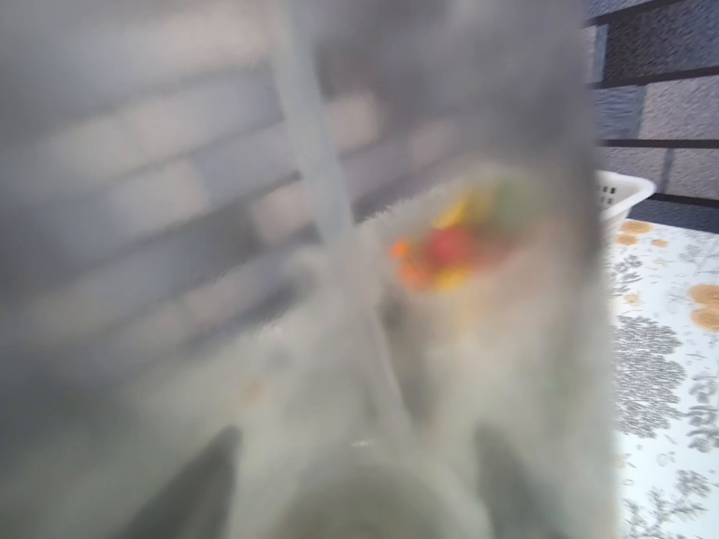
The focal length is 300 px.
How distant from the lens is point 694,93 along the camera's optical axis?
0.450 metres

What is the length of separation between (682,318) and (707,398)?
0.103 meters

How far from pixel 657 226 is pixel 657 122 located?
0.159 m

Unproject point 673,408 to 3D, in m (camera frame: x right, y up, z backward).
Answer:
(0.287, -0.119, -0.282)

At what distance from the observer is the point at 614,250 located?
0.468 m

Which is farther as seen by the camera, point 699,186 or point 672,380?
point 699,186

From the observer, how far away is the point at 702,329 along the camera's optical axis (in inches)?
13.18

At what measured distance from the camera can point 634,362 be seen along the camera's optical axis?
1.066 feet

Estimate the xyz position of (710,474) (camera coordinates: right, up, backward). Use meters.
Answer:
(0.272, -0.149, -0.240)

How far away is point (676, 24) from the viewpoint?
436 mm

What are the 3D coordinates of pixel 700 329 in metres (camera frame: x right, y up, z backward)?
(0.371, -0.060, -0.336)

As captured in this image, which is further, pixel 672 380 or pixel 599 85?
pixel 599 85

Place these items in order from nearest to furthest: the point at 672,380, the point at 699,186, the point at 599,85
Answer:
1. the point at 672,380
2. the point at 699,186
3. the point at 599,85

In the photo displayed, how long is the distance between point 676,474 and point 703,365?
124mm

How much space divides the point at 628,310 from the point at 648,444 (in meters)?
0.169

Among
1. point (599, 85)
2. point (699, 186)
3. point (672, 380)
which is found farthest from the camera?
point (599, 85)

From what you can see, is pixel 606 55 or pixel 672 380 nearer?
pixel 672 380

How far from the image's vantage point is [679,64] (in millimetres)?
449

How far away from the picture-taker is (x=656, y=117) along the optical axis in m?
0.495

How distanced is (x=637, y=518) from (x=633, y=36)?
2.011 ft

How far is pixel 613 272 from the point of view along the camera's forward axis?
0.435 meters

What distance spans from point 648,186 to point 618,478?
0.336m

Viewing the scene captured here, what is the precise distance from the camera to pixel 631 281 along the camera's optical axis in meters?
0.414
